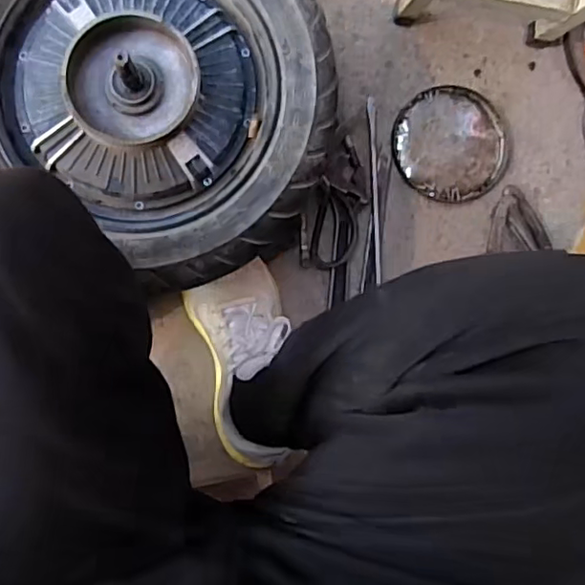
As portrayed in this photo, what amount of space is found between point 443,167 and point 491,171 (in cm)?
6.5

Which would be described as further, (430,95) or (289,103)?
(430,95)

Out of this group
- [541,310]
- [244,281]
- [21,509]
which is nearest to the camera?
[541,310]

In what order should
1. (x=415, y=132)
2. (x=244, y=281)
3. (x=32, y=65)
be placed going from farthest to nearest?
(x=415, y=132)
(x=244, y=281)
(x=32, y=65)

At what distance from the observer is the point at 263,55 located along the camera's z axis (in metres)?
0.539

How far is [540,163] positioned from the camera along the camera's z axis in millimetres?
782

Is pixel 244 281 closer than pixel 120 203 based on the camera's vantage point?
No

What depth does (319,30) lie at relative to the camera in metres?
0.537

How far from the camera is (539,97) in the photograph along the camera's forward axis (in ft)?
2.523

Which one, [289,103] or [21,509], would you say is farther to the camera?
[289,103]

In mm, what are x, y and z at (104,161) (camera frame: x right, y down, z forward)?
(-172, -122, 516)

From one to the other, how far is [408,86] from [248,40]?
0.913 feet

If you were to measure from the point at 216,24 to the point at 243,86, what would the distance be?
0.062 m

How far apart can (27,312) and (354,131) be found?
500 millimetres

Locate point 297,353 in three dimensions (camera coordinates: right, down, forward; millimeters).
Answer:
(3, 50, 531)

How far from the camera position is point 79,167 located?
1.704 feet

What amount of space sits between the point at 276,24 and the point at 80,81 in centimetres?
18.9

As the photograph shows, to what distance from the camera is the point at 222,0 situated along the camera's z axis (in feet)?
1.747

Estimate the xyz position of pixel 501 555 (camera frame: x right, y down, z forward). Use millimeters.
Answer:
(114, 143, 359)

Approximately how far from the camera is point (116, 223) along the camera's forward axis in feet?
1.751

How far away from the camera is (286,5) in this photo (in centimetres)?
52.0

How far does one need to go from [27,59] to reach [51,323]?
294mm

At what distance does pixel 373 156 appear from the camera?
738 mm
